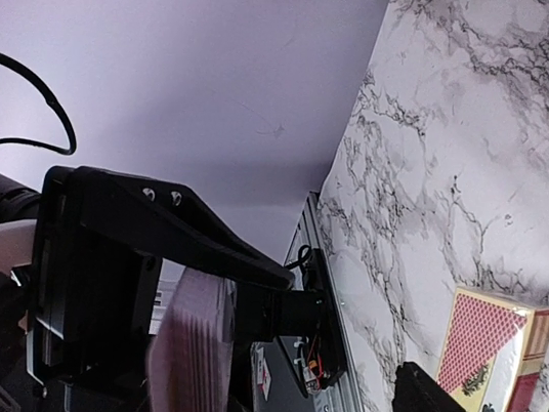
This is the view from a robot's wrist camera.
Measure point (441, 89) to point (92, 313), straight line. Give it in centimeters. Approximately 29.3 centimeters.
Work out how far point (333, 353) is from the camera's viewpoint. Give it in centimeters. Approximately 38.3 centimeters.
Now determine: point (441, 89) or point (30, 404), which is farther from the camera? Point (30, 404).
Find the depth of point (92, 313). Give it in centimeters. Approximately 13.5 centimeters.
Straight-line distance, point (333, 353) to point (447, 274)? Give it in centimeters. Approximately 20.2 centimeters.
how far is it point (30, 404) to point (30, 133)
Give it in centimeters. Approximately 403.1 centimeters.
